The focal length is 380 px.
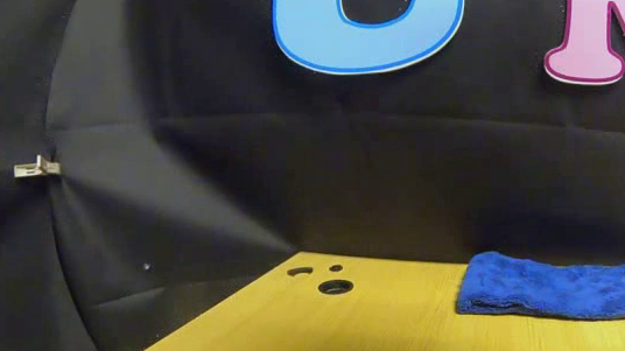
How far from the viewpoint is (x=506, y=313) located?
0.402m

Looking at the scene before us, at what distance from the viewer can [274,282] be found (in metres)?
0.609

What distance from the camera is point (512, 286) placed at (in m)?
0.422

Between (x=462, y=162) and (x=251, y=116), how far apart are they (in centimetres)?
35.5

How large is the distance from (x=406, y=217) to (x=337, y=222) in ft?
0.418

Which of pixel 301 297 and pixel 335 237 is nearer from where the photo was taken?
pixel 301 297

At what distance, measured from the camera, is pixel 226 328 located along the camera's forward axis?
1.452 feet

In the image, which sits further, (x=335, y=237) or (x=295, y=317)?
(x=335, y=237)

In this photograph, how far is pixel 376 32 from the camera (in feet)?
1.622

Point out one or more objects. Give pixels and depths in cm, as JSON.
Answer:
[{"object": "folded blue cloth", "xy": [576, 290], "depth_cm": 38.5}]

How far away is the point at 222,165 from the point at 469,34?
47.9 centimetres

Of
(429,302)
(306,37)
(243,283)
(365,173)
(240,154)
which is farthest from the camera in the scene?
(243,283)

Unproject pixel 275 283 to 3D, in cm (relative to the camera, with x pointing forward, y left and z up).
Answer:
(60.2, 7.0, -19.9)

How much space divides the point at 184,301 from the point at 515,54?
764mm

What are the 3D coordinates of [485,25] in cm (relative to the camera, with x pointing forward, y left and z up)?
(43.5, -21.5, 24.2)

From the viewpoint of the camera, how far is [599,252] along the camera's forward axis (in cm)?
45.0

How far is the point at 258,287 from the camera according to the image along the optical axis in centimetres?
59.1

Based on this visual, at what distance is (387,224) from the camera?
0.613 meters
